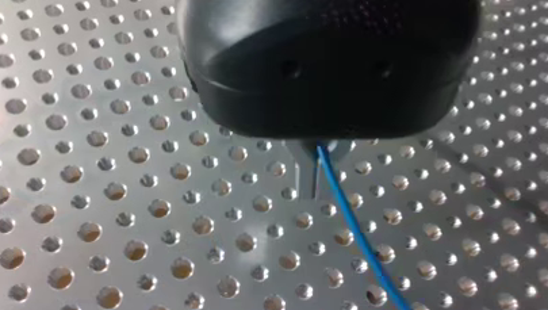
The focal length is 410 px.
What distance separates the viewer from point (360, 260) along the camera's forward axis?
18.2 centimetres

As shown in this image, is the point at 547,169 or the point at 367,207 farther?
the point at 547,169

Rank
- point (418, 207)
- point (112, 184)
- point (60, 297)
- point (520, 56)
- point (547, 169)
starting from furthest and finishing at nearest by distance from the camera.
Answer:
point (520, 56) → point (547, 169) → point (418, 207) → point (112, 184) → point (60, 297)

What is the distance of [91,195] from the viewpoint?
0.18m

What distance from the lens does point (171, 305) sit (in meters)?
0.16

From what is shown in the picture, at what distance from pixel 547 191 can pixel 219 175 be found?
0.18 meters

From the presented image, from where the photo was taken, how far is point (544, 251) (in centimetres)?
20.1

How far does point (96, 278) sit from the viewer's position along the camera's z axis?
16.1 cm

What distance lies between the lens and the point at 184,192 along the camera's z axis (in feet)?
0.61

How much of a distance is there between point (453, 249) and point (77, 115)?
18.8 cm

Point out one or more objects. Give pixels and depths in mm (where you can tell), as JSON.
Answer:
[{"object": "blue cable", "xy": [353, 229]}, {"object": "desk", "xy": [126, 198], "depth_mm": 179}]

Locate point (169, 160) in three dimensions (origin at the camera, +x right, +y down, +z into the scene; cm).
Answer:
(-4.8, 0.3, 19.2)

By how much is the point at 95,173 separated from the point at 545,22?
0.32m

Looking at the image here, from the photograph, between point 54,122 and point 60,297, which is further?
point 54,122

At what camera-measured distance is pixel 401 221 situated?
0.20m

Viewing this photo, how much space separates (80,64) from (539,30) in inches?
11.78

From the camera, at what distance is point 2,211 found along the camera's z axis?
16.8cm

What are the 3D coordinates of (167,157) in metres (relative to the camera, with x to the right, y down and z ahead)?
(-0.049, 0.001, 0.192)
